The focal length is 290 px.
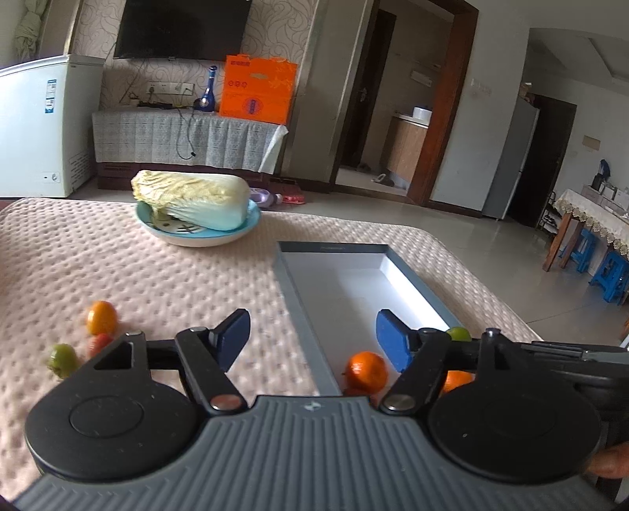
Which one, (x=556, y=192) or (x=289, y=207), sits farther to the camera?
(x=556, y=192)

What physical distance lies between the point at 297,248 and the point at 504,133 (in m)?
3.07

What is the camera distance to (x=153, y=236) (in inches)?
15.44

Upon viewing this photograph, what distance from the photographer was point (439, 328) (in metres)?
0.32

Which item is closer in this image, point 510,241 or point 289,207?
point 289,207

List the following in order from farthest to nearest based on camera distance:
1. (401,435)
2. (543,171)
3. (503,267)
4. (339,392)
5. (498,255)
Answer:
(543,171), (498,255), (503,267), (339,392), (401,435)

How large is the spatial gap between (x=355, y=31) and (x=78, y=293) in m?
2.25

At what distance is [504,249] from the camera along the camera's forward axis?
2.27 m

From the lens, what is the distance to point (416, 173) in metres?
2.66

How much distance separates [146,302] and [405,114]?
370.0 cm

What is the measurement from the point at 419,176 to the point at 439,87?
2.959ft

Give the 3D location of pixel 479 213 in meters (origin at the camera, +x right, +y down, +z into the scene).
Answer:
(1.829, -0.370, 2.871)

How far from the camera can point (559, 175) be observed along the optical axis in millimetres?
2935

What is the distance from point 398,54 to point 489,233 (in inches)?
91.48

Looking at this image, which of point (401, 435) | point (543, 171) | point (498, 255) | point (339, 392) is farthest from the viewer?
point (543, 171)

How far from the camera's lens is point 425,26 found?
2.71m

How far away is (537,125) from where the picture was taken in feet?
8.79

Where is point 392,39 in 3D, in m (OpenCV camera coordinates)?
(0.940, -2.470, 2.766)

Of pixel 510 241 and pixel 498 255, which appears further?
pixel 510 241

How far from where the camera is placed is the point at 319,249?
0.40 metres

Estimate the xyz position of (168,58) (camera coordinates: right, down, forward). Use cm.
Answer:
(-99.3, -128.6, 151.9)

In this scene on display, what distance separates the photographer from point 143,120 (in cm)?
137.5

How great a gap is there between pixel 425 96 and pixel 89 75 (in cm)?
357.7
